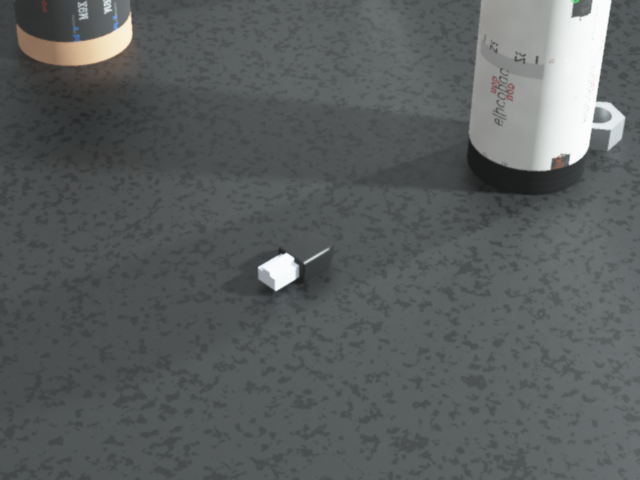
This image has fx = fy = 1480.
How far does the spot at pixel <513, 48> lie from the point of view of this shot? I need it in mm. Roughly is fine. Say it as you would aloud.
Six hundred eighty-nine millimetres.
What is the distance between the spot at pixel <545, 53> and the plug at <297, 260>, measured point to point? I need it in mm. Roughly is fine. Say it as you would aloud.
One hundred fifty millimetres.
distance the spot at pixel <513, 48> and the spot at pixel <157, 111>
I need it in mm. Roughly is fine. Say it as you would aloud.
Two hundred five millimetres.
what is distance of the plug at <297, 260> to the camera
I need it in mm. Roughly is fine. Say it as you would aloud.
Six hundred seventy-three millimetres.
Camera distance of the spot at pixel <157, 111>? I need it in mm. Roughly is fine. Say it as you would aloud.
Seven hundred ninety millimetres.
